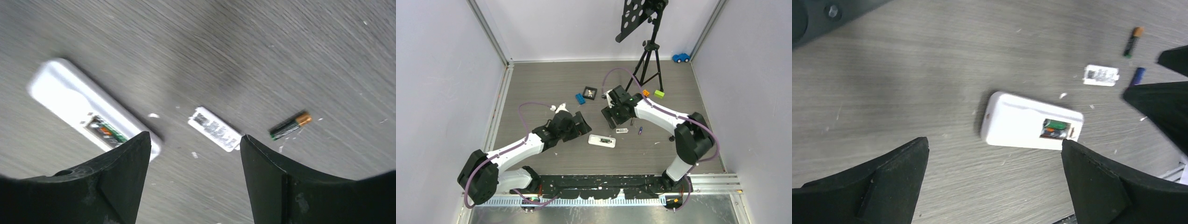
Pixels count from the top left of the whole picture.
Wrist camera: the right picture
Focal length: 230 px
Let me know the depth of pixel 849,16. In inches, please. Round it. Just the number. 5
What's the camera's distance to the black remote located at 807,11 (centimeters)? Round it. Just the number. 12
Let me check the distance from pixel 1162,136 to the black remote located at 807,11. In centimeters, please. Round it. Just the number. 59
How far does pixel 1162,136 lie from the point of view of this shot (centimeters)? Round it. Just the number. 47
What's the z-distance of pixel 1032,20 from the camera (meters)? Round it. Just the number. 0.21
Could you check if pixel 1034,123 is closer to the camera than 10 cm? no
